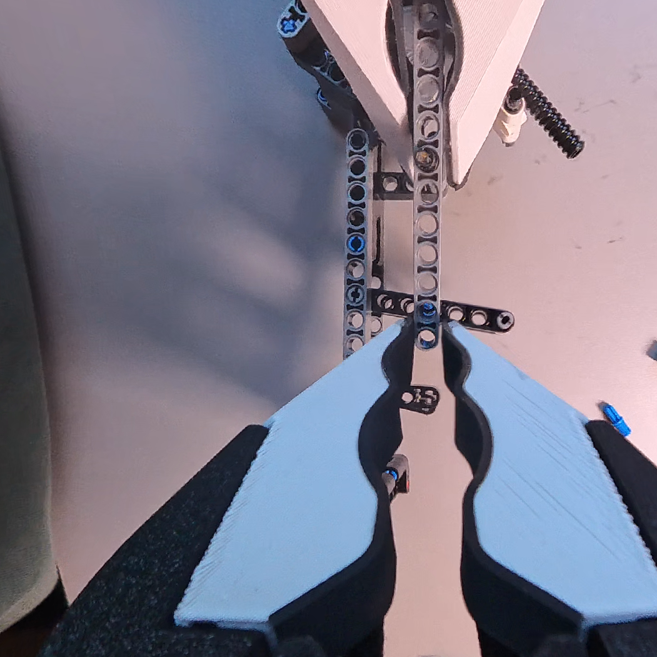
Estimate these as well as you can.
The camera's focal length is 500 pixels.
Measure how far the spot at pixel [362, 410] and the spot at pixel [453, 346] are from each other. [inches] 1.3 in
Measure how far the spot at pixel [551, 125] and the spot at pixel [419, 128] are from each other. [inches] 3.6 in
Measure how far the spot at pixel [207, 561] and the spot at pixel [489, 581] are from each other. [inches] 1.6 in
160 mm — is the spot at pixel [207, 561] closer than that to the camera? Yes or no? Yes
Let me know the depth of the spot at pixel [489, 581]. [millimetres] 64 mm
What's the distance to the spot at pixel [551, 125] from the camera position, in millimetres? 193 mm
